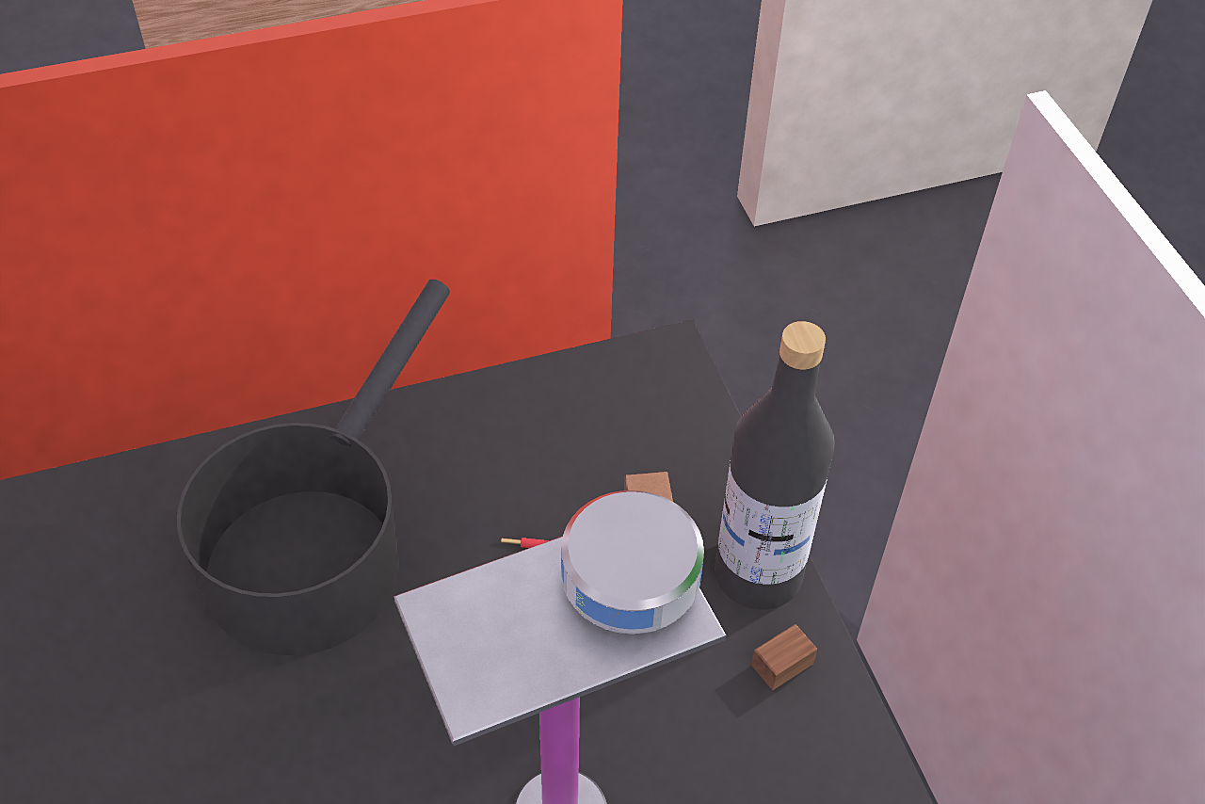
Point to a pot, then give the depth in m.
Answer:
(301, 519), 1.248 m

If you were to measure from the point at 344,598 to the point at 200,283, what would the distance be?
544mm

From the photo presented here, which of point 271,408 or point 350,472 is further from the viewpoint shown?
point 271,408

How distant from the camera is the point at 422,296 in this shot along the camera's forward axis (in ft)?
4.13

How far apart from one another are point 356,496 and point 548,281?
527 millimetres

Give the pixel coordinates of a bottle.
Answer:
[776,480]

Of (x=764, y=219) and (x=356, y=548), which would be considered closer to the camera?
(x=356, y=548)

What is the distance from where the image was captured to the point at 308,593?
109.9 centimetres

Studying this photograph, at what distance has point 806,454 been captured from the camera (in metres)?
1.05

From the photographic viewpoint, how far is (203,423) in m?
1.70

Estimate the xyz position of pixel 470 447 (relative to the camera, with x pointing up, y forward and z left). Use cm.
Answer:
(-4.2, 130.6, 12.1)

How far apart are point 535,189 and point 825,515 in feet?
2.95

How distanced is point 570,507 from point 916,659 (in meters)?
0.83

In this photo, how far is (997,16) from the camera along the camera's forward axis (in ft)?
8.07

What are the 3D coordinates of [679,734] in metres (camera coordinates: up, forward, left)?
(-0.263, 1.130, -0.061)

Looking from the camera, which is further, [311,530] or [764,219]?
[764,219]

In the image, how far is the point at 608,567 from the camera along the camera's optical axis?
32.97 inches

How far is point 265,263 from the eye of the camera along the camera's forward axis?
1.54 meters

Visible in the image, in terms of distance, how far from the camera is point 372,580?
3.767 feet
